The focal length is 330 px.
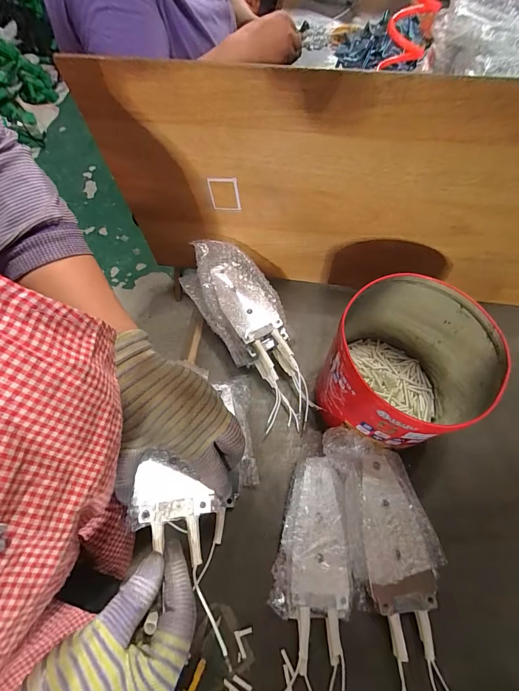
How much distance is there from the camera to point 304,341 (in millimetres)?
479

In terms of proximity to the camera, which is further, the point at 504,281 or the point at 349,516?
the point at 504,281

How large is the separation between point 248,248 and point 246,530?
1.186 ft

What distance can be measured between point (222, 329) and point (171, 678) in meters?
0.326

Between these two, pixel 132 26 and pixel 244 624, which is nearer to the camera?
pixel 244 624

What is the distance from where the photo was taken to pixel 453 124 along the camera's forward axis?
0.293 m

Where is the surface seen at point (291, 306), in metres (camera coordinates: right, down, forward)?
(0.050, -0.060, 0.511)

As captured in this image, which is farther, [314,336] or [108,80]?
[314,336]

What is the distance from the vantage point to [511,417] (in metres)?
0.425

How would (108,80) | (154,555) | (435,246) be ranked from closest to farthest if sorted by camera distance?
(154,555) → (108,80) → (435,246)

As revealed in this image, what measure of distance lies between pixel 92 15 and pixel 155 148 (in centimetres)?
45.0

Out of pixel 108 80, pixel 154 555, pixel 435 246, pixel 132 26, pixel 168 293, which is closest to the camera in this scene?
pixel 154 555

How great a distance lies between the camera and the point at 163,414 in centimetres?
26.1

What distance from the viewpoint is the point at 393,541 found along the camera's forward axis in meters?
0.336

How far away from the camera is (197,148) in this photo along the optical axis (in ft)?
1.126

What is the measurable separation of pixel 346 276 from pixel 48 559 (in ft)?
1.516

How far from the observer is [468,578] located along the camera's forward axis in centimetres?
34.8

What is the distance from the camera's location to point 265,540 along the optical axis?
1.205ft

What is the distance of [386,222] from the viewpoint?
0.398 m

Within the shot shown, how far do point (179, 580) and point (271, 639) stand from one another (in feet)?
0.540

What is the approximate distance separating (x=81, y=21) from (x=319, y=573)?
910 millimetres

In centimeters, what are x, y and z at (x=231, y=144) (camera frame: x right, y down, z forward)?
(-2.9, -20.3, 33.5)

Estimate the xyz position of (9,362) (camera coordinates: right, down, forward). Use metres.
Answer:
(-0.105, 0.007, 0.139)
